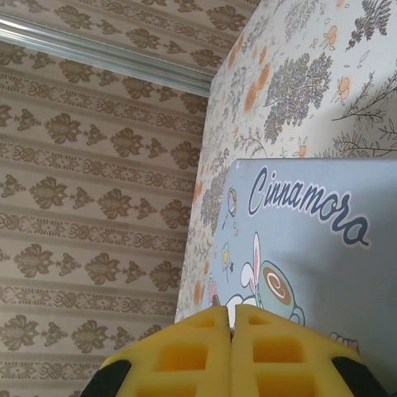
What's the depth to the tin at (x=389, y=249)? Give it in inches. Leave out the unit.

3.0

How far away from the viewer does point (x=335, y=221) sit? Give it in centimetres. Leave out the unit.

9.5

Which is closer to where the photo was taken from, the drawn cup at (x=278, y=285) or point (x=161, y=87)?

drawn cup at (x=278, y=285)

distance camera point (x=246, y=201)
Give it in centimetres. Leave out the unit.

15.8

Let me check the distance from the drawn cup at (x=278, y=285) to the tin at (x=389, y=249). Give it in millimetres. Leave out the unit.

50

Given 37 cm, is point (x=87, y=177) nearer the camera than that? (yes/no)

No.

